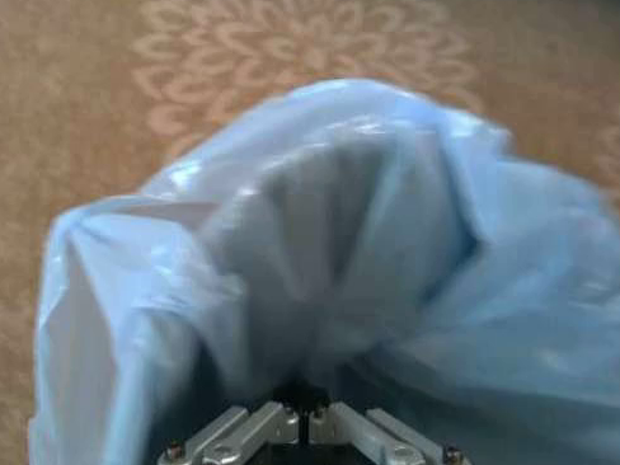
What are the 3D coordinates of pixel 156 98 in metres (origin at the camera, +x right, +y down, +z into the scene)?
(-0.178, -0.117, 0.473)

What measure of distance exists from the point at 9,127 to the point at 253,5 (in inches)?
12.32

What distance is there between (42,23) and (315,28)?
33.9 centimetres

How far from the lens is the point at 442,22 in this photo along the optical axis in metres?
0.61

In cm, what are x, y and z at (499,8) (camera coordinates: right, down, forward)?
(28.2, -25.0, 65.0)

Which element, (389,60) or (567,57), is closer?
(389,60)

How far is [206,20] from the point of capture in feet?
1.74

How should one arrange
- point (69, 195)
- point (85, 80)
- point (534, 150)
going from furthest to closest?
point (534, 150) → point (85, 80) → point (69, 195)

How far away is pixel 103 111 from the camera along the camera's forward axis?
454 mm

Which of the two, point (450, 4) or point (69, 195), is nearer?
point (69, 195)

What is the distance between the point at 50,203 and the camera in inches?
15.86

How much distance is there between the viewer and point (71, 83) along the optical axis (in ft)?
1.51

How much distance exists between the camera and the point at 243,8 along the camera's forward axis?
548mm

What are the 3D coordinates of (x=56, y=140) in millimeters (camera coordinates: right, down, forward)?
(-274, -75, 430)

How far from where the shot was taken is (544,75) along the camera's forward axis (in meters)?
0.61

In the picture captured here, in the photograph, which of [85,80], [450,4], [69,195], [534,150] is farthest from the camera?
[450,4]

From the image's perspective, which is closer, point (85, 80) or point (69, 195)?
point (69, 195)

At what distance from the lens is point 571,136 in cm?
57.7

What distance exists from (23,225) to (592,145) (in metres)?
0.69

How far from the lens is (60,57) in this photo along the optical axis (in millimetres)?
469

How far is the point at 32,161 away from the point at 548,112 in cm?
63.8

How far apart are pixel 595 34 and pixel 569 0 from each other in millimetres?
57

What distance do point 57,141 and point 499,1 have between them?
0.63 m
